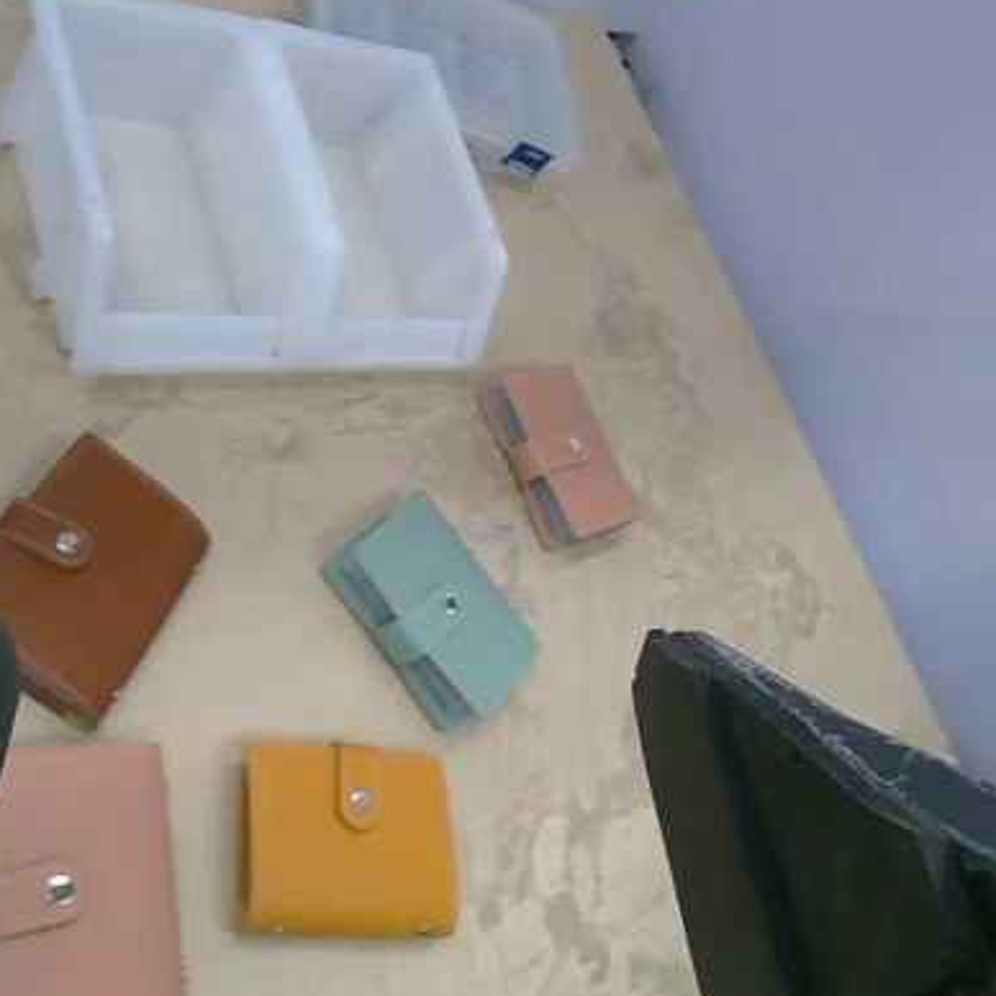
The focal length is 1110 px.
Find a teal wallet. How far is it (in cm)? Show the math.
Position in the image: (406, 576)
Endpoints: (372, 530), (501, 702)
Size in pixels = √((501 - 372)² + (702 - 530)²) = 215 px
Physical size ≈ 10.7 cm
Distance from the camera = focal length · physical size / size in pixels = 1110 · 10.7 / 215 = 55.2 cm
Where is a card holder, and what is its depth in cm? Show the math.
Position in the image: (345, 858)
Endpoints: (349, 743), (349, 935)
Size in pixels = 935 - 743 = 192 px
Physical size ≈ 8.0 cm
Distance from the camera = focal length · physical size / size in pixels = 1110 · 8.0 / 192 = 46.2 cm
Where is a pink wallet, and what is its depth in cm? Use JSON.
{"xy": [73, 884], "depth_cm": 40.6}
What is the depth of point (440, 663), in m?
0.539
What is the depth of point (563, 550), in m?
0.659
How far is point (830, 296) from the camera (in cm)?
88.1
